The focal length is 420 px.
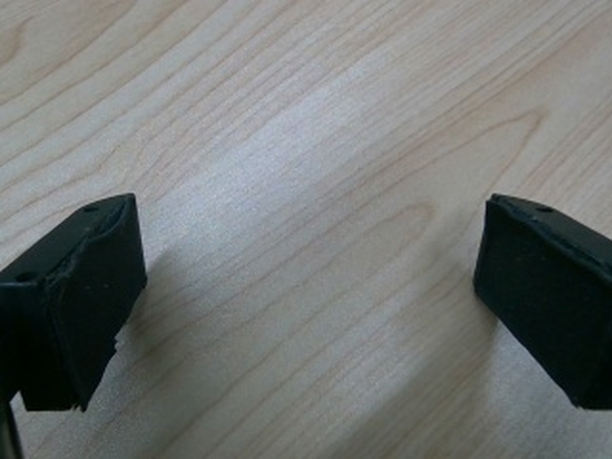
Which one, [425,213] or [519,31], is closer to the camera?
[425,213]

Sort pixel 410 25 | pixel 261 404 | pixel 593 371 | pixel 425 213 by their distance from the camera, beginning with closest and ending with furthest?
pixel 593 371, pixel 261 404, pixel 425 213, pixel 410 25

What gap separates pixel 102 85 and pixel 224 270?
0.234 feet

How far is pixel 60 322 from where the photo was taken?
6.0 cm

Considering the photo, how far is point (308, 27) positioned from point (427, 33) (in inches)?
1.53

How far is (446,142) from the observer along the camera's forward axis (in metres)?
0.121

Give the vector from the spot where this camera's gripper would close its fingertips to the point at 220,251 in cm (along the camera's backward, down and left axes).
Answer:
(0.8, 0.4, 2.5)

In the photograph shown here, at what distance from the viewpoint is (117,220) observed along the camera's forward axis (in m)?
0.079

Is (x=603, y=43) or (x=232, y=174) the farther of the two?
(x=603, y=43)

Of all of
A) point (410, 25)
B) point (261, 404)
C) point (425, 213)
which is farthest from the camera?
point (410, 25)

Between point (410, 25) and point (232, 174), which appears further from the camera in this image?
point (410, 25)

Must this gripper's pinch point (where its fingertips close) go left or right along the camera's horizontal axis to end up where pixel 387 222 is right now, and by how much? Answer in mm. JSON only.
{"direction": "right", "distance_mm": 18}

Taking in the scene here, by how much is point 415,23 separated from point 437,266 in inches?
3.32

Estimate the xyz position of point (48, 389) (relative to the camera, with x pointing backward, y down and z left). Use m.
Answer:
(-0.063, 0.025, 0.040)

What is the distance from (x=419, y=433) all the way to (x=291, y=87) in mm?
98

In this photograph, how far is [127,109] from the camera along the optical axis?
119mm

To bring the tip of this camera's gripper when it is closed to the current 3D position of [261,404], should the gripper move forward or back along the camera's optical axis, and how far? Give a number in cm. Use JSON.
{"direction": "back", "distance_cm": 2.1}

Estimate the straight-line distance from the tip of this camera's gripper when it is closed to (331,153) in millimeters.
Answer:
24

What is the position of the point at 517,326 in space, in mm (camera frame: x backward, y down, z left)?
(-82, 19, -41)

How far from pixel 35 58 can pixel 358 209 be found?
0.365 feet

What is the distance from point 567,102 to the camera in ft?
0.424

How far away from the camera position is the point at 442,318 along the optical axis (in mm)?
101

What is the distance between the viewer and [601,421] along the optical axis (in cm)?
9.1

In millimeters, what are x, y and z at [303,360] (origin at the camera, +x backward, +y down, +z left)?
(-95, 30, 1)

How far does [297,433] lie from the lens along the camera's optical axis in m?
0.089

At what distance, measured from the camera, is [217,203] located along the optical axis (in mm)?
109
